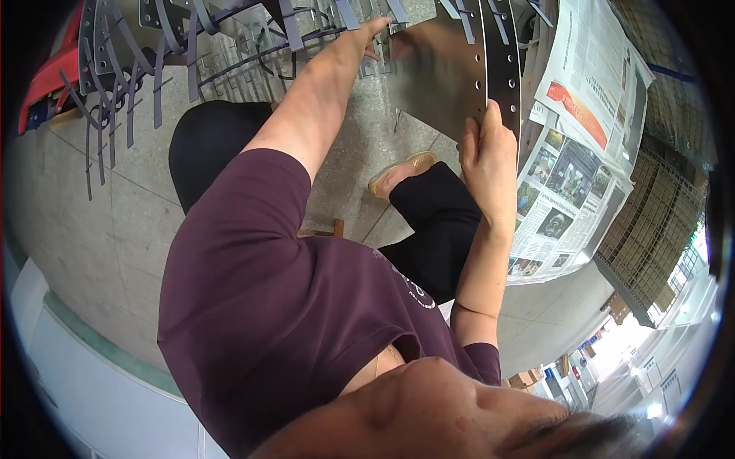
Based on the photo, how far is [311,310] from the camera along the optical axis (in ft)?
0.501

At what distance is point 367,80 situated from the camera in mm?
578

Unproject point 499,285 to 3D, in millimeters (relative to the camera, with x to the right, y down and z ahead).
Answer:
(196, 86, 294)

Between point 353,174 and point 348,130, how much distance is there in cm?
14.9

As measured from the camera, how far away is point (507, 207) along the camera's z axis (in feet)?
0.729

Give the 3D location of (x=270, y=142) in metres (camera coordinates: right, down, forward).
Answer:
(-0.079, -0.070, 0.179)

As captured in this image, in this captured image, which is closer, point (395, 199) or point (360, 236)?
point (395, 199)

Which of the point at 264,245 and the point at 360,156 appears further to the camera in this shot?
the point at 360,156

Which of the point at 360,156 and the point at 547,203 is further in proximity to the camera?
the point at 360,156

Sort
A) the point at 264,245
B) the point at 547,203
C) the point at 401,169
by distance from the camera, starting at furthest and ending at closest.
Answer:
the point at 401,169
the point at 547,203
the point at 264,245

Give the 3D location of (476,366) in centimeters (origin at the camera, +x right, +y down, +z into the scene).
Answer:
(14.7, 18.4, 24.1)

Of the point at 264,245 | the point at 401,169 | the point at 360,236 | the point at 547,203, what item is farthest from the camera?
the point at 360,236

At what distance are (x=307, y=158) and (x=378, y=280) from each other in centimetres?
14.2

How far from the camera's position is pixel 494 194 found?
0.217m

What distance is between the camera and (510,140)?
7.80 inches

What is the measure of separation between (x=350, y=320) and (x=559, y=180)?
617 mm

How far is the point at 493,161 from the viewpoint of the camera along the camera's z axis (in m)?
0.205

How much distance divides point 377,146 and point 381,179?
10.8 centimetres

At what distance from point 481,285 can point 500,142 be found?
0.199 meters

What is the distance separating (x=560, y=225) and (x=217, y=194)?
2.676 feet

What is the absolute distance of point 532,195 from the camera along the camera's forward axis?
469mm

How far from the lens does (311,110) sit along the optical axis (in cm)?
21.6

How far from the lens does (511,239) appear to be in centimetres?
25.0
